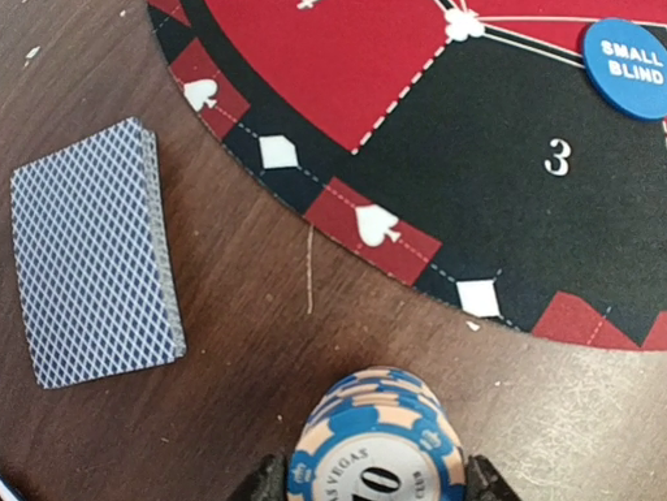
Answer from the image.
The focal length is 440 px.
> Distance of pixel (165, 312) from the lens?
13.1 centimeters
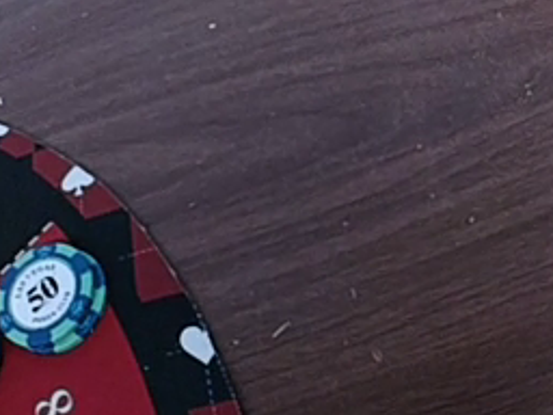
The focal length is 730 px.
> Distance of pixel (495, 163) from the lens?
24.7 centimeters
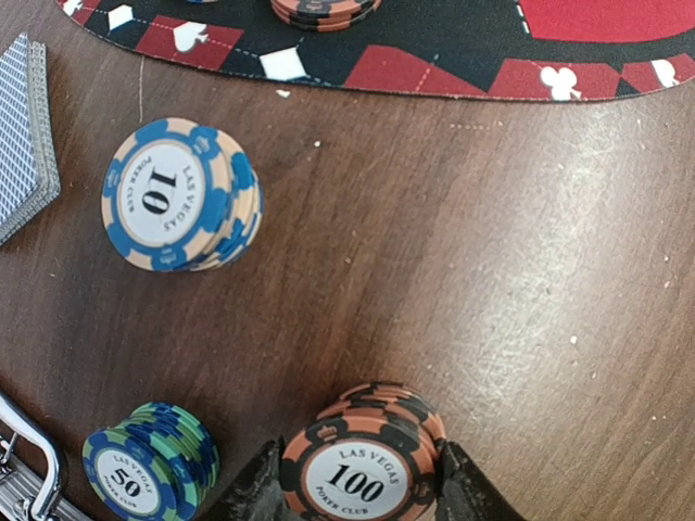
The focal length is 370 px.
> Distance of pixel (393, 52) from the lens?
10.3 centimeters
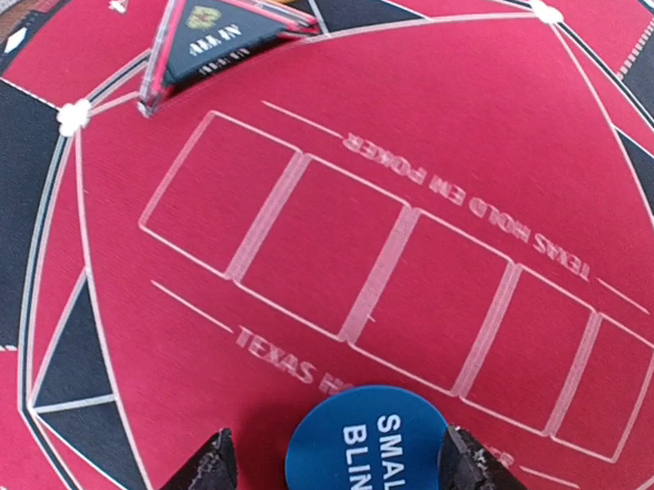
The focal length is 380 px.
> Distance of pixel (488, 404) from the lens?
9.9 centimeters
